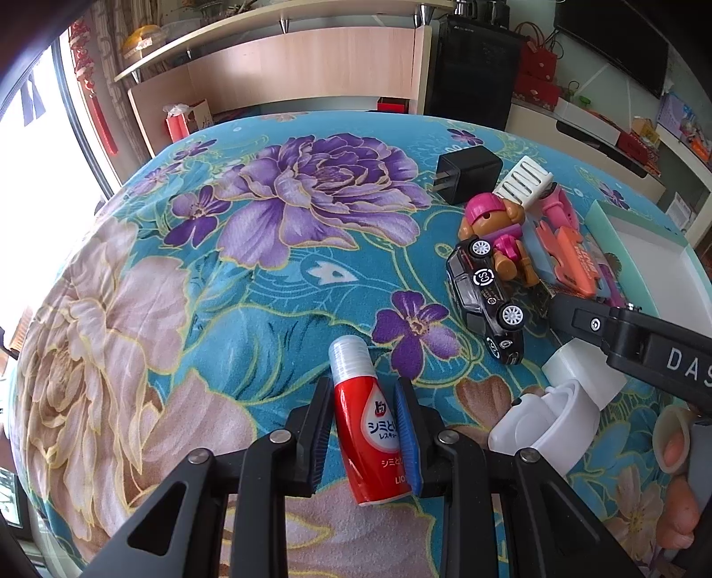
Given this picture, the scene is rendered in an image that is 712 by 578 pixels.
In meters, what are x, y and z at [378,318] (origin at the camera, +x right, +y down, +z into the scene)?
(0.009, 0.003, 0.142)

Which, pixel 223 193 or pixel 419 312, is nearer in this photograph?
pixel 419 312

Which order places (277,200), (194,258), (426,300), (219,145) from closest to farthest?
(426,300)
(194,258)
(277,200)
(219,145)

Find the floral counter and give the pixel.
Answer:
(249, 285)

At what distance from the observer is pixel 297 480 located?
0.205 ft

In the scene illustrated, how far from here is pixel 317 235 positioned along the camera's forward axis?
17.8cm

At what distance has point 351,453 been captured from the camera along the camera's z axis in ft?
0.297

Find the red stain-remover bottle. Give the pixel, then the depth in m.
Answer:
(367,427), 0.094 m

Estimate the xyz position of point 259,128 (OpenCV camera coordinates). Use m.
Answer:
(-0.142, -0.259, 0.299)

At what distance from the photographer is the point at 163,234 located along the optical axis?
18.3 cm

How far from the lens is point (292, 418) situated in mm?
90

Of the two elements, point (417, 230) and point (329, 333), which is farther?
point (417, 230)

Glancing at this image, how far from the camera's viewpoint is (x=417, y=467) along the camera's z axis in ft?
0.220

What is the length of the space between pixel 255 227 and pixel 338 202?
2.61 inches

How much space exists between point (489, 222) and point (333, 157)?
6.73 inches

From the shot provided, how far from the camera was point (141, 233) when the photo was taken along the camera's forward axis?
0.597 feet

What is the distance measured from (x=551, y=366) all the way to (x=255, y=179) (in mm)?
273

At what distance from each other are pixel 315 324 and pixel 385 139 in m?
0.238

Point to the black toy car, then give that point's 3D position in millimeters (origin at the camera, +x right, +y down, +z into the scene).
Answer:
(487,298), at (60, -7, 120)

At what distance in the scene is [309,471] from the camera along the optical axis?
0.066m
